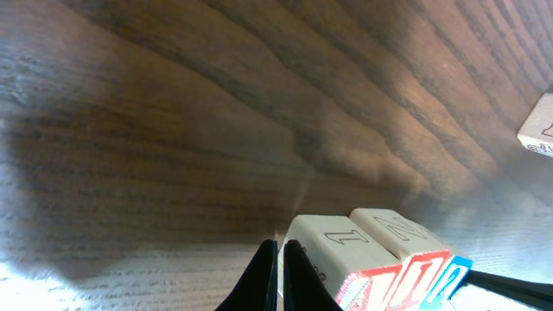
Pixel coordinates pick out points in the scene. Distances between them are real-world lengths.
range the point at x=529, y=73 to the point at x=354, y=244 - 14 centimeters.
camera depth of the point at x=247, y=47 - 7 centimeters.
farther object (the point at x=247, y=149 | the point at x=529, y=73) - The point at x=529, y=73.
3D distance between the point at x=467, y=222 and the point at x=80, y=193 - 22 centimeters.
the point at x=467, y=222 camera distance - 19 centimeters.
